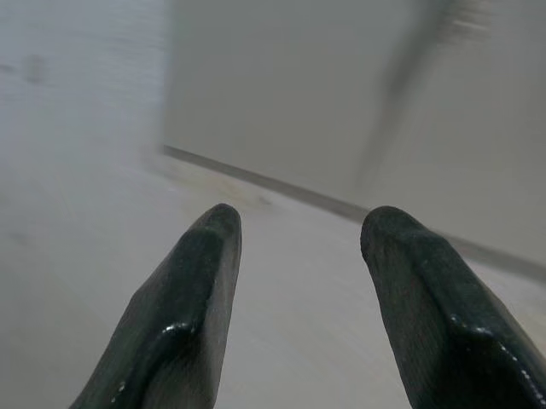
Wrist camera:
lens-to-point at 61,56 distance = 27.7 cm.
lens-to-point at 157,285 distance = 6.2 cm.
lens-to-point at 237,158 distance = 23.2 cm.
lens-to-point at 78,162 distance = 30.5 cm.
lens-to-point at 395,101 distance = 17.7 cm.
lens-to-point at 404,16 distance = 16.4 cm.
